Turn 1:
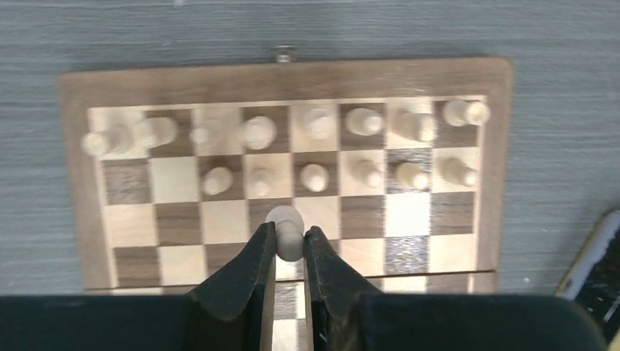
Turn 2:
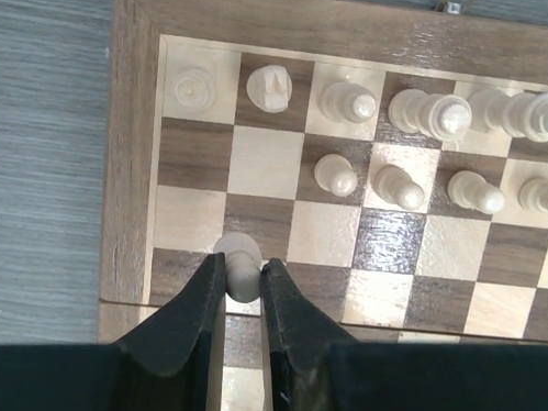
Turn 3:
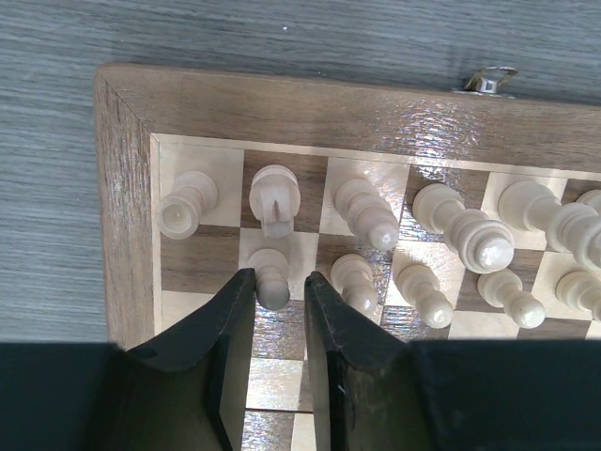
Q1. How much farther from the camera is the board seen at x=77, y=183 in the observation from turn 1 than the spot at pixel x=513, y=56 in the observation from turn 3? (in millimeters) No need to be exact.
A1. 74 mm

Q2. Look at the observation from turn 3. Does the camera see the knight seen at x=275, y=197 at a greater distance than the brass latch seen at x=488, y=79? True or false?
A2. false

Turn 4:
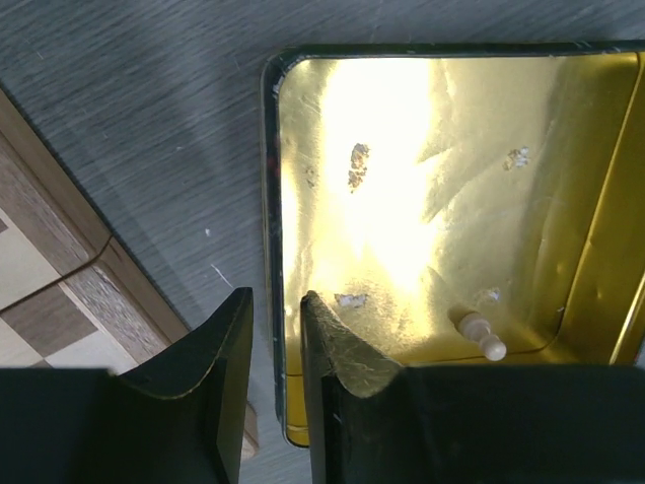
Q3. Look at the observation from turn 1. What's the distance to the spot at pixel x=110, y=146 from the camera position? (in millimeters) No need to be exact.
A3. 211 mm

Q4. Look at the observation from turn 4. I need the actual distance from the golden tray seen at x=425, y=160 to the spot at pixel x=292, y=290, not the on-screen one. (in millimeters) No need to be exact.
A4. 90 mm

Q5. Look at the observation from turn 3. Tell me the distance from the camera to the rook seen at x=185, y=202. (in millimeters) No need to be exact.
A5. 121 mm

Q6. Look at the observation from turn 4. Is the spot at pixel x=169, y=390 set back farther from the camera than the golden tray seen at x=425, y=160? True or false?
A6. false

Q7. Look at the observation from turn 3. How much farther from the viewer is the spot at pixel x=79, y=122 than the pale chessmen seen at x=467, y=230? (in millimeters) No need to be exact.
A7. 47 mm

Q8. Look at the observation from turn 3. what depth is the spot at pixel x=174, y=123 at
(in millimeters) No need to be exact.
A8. 142 mm

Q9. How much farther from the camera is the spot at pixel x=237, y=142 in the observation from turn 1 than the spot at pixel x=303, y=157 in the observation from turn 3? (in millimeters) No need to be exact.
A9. 94 mm

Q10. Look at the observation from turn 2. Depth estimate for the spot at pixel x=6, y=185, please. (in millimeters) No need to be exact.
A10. 227 mm

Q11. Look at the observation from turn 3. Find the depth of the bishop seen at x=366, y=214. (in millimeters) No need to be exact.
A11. 121 mm

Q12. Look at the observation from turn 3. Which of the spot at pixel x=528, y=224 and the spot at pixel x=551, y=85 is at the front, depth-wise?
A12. the spot at pixel x=528, y=224

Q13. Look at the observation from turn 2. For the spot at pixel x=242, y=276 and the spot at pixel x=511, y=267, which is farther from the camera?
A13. the spot at pixel x=511, y=267

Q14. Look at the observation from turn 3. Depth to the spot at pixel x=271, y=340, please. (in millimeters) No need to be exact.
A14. 174 mm

